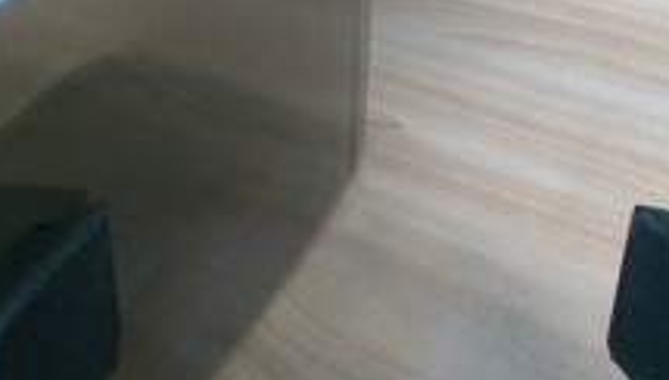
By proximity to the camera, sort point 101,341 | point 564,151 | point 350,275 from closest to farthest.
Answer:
point 101,341 < point 350,275 < point 564,151

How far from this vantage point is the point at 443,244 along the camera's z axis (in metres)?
0.183

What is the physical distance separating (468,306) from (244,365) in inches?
2.26

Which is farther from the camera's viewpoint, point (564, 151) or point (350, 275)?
point (564, 151)

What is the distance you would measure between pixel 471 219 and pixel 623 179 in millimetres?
44

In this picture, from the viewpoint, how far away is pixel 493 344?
162mm

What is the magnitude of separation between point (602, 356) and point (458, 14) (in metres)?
0.137

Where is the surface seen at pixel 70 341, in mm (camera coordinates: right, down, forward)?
(-31, 18, 78)

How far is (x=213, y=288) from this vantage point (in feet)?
0.586

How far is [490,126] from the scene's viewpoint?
0.689 feet

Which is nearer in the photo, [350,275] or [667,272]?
[667,272]

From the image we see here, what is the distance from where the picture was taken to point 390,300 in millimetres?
172

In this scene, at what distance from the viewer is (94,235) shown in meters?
0.085

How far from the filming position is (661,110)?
0.207 meters

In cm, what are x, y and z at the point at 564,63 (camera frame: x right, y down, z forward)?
(7.4, -4.1, 22.5)

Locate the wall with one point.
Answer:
(107, 107)

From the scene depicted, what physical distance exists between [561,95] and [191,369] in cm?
13.9

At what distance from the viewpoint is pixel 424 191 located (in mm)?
195
